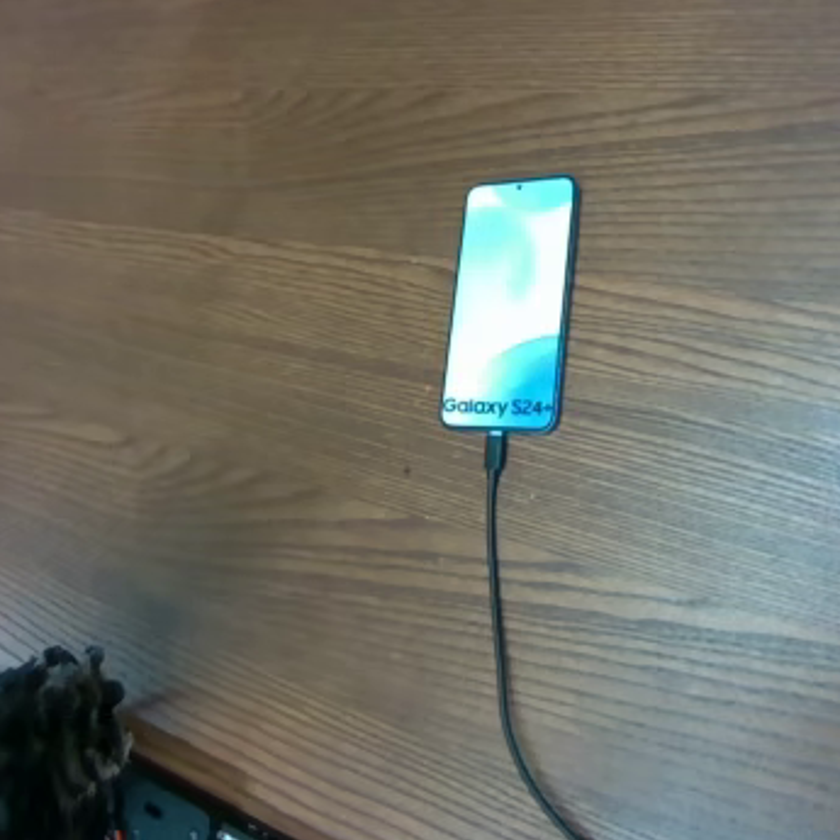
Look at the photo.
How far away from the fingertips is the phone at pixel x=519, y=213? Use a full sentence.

The gap between the jaw tips and the phone is about 0.425 m.

